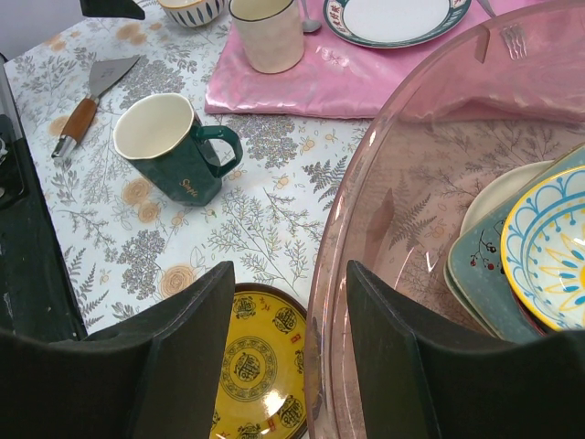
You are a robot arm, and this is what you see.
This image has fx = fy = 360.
Is the dark mug @ (161, 136) under 30mm wide? True or false?
Answer:
false
When the dark mug @ (161, 136) is moved to the pale plate @ (370, 23), does it go right or left in the photo?
Answer:
right
Looking at the frame, which way is the pale plate @ (370, 23) from the dark mug @ (161, 136), up or down?
Answer:
up
